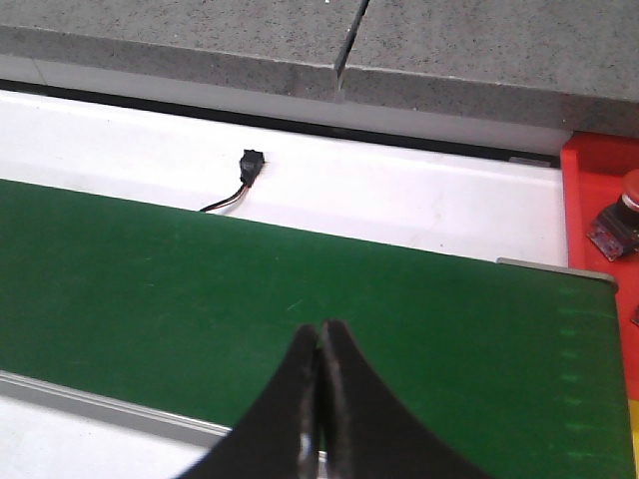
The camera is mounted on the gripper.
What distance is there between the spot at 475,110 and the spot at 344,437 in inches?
16.8 in

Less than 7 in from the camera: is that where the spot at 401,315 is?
No

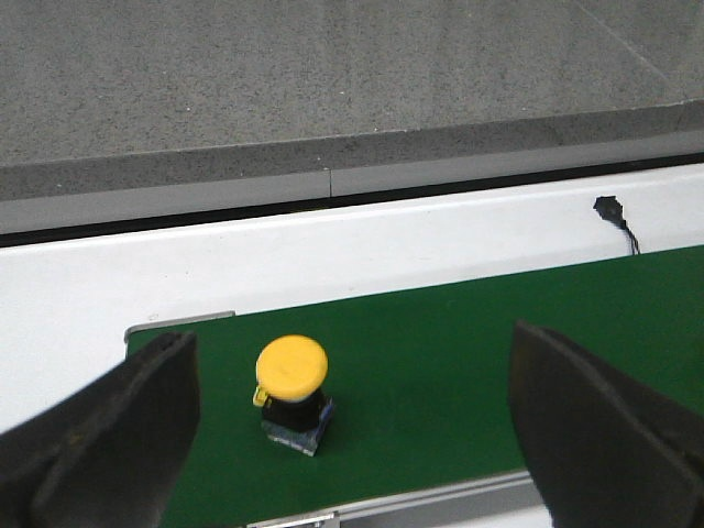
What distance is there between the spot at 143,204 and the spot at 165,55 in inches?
7.7 in

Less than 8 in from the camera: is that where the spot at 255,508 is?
No

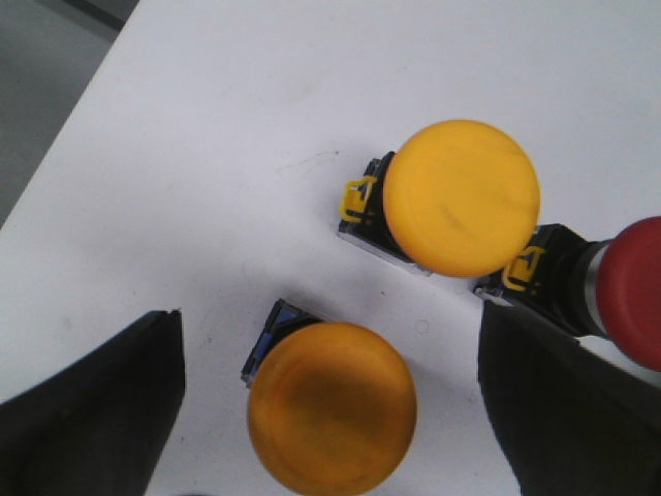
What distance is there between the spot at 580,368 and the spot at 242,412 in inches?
5.1 in

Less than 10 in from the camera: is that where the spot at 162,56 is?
Yes

